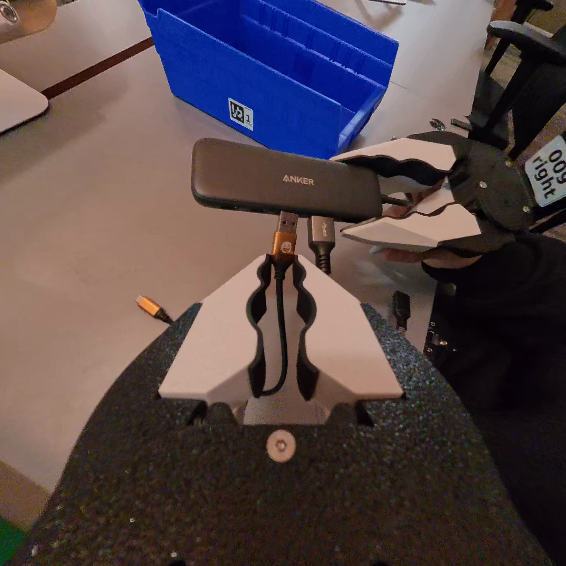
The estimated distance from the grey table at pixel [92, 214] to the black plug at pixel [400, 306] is 0.370m.
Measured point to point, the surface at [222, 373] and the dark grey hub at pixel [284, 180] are 0.115m apart.
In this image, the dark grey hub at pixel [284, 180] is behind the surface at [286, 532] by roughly 0.102m.
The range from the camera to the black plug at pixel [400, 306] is 0.278m.
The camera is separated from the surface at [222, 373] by 0.069m.
